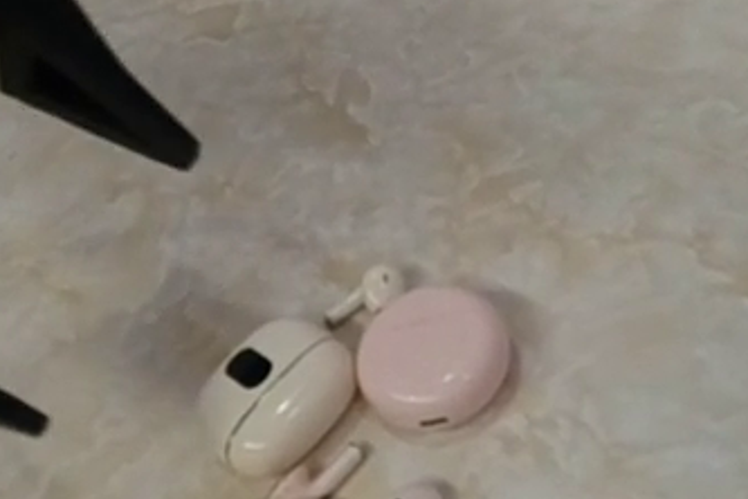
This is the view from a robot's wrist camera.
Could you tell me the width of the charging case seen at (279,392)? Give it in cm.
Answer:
roughly 5.1 centimetres
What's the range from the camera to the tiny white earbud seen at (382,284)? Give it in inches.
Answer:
It's roughly 15.2 inches from the lens.
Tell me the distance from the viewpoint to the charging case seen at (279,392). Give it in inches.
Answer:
Estimated at 14.1 inches.
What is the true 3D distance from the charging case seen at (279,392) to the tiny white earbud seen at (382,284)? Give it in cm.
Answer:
About 5.4 centimetres, straight-line.
